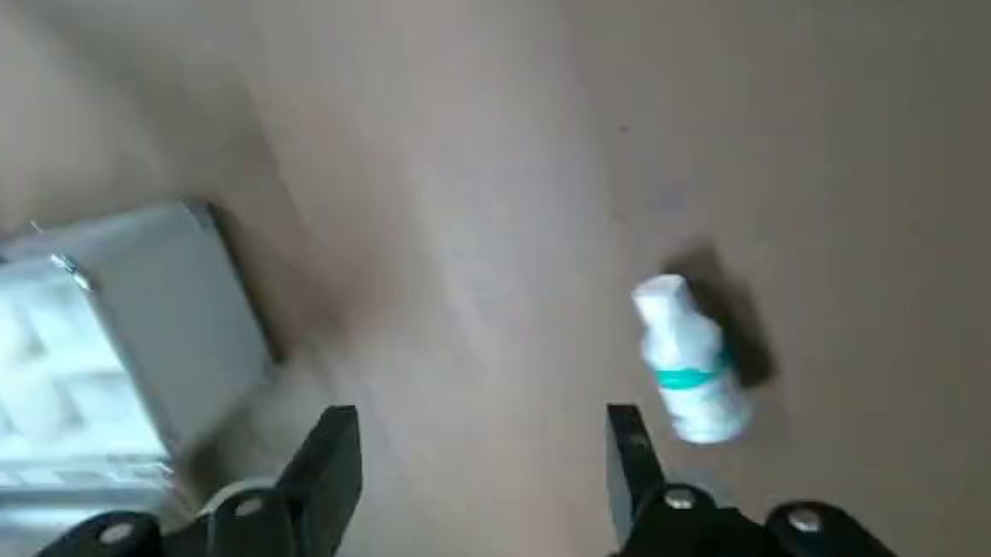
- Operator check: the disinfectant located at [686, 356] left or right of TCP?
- It's right for the disinfectant located at [686, 356].
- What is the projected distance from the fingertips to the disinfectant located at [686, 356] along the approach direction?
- Approximately 23.0 cm.
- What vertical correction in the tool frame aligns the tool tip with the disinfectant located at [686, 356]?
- Move 6.7 cm down.
